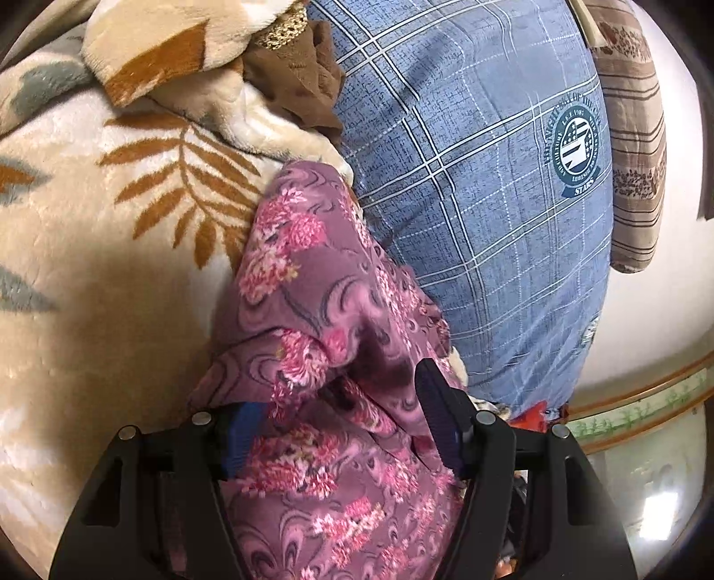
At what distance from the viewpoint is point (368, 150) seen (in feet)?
0.778

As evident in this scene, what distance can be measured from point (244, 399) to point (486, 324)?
1.416ft

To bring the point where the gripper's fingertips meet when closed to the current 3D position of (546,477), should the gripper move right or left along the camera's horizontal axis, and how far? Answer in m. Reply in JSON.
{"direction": "right", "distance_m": 0.058}

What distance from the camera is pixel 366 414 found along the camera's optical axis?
0.148 m

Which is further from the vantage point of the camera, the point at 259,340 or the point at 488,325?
the point at 488,325

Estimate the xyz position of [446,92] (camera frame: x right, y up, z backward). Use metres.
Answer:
(0.092, 0.186, -0.192)

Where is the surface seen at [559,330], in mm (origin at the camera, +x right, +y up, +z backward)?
(462, -82, -459)

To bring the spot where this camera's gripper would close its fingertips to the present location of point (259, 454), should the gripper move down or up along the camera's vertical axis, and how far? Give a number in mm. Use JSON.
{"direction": "down", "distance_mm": 35}

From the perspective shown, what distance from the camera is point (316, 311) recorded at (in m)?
0.108

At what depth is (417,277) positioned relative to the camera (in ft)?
1.163

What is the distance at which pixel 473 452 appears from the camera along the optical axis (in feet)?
0.216

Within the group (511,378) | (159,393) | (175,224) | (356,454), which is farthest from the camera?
(511,378)

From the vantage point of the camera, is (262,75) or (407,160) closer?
(262,75)

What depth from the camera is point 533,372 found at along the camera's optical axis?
559mm

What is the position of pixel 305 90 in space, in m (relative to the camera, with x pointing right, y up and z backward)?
(-0.027, 0.130, -0.140)

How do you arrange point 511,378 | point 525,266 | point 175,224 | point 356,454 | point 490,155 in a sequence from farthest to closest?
1. point 511,378
2. point 525,266
3. point 490,155
4. point 356,454
5. point 175,224

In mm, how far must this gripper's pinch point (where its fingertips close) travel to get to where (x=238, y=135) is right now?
140

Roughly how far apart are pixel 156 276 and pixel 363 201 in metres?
0.232

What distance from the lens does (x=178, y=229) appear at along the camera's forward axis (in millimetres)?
102

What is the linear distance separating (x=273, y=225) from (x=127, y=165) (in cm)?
7.7

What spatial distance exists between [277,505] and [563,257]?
472mm

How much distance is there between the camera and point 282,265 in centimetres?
11.4

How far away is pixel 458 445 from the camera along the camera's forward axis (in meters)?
0.070

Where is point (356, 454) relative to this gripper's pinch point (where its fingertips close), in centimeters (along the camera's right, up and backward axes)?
(0.6, -6.2, -1.4)

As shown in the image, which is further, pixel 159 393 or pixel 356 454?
pixel 356 454

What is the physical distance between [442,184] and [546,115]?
16.7 cm

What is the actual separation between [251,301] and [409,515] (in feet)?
0.765
